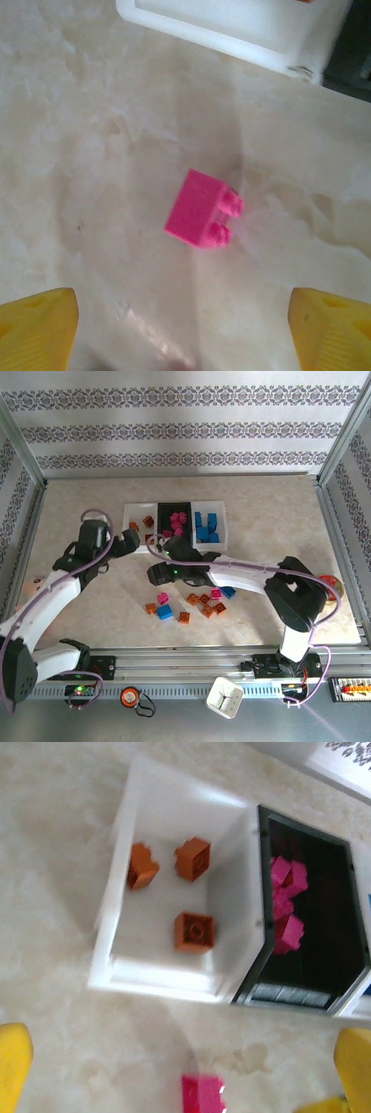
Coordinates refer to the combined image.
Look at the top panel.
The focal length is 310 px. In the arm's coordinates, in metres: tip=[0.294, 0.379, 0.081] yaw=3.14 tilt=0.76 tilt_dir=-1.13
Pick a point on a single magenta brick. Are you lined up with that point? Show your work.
Single magenta brick: pixel (204, 210)
Where the gripper would land, going straight down: (233, 284)
Offset right in the image ≈ -0.004 m
Offset up in the image ≈ 0.034 m
Image right, in the arm's axes = (cos(yaw), sin(yaw)) = (cos(3.14), sin(3.14)) = (-1.000, 0.002)
Image up, in the arm's axes = (-sin(yaw), cos(yaw)) = (-0.002, -1.000)
Move = offset right × image right + offset up × image up = -0.004 × (-1.000, 0.002) + 0.034 × (-0.002, -1.000) = (0.004, -0.034) m
Target = tip + move = (0.294, 0.379) + (0.004, -0.034) = (0.298, 0.345) m
Length of the move = √(0.004² + (-0.034)²) = 0.034 m
Lined up (within 0.02 m)? 0.034 ≥ 0.02, so no
